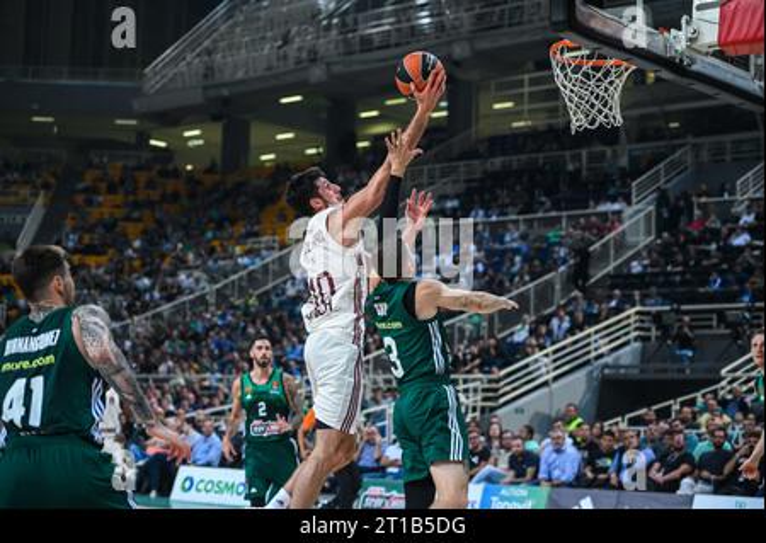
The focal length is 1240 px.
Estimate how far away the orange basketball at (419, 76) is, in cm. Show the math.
Edges: (432, 53), (401, 94)
True size ≈ 32.1 cm
Size in pixels = √((432 - 401)² + (94 - 53)²) = 51 px
Distance from the camera = focal length × true size / size in pixels = 1240 × 32.1 / 51 = 780.5 cm
